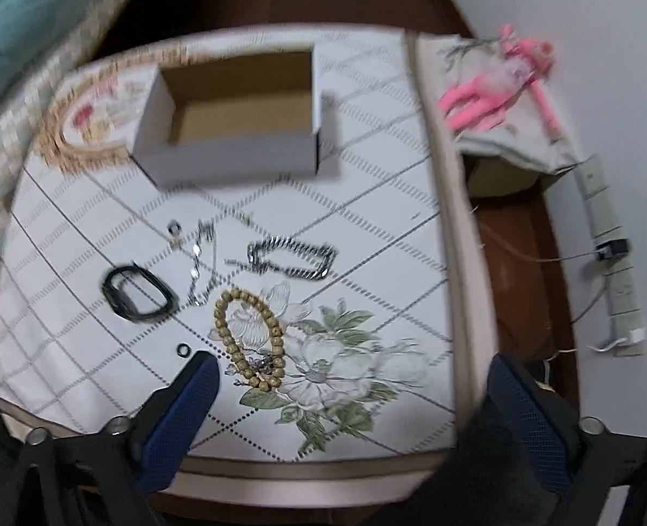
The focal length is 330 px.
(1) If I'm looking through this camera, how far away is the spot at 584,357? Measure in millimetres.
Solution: 594 millimetres
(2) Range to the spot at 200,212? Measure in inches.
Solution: 12.5 inches
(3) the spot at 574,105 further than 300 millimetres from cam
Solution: yes
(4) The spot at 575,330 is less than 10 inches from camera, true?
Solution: no
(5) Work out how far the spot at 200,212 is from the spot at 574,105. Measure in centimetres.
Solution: 77.2 centimetres
